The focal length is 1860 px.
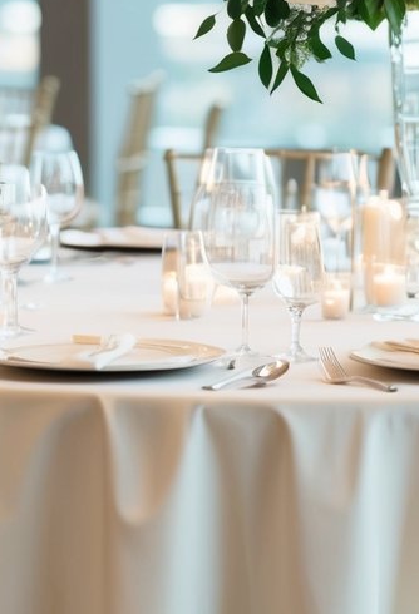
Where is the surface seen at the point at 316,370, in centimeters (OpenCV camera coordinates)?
(15, 9, 256)

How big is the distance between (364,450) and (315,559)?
0.50 ft

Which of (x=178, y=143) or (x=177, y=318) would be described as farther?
(x=178, y=143)

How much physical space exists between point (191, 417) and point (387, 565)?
0.34m

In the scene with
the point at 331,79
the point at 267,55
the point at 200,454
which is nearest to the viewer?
the point at 200,454

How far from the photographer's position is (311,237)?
2.60m

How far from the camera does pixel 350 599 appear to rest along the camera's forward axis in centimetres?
239

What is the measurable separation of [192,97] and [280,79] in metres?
5.48

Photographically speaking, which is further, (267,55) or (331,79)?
(331,79)

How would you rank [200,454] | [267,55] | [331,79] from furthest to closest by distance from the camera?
[331,79], [267,55], [200,454]

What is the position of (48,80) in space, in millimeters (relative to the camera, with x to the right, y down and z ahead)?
(-657, -923, 7582)

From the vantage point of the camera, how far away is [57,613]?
8.08ft

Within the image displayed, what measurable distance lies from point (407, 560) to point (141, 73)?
5.90 meters

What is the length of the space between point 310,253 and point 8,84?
20.8 ft

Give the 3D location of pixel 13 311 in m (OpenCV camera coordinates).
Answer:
(-0.30, 0.01, 2.88)

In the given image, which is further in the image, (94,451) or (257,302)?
(257,302)

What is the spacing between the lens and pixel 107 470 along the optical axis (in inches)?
93.1

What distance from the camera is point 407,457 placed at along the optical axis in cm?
241

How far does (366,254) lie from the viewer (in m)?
3.24

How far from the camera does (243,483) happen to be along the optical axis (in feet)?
7.85

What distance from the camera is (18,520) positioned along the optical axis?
95.2 inches

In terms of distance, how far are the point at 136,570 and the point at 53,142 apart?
469 cm

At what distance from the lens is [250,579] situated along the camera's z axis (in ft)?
7.98
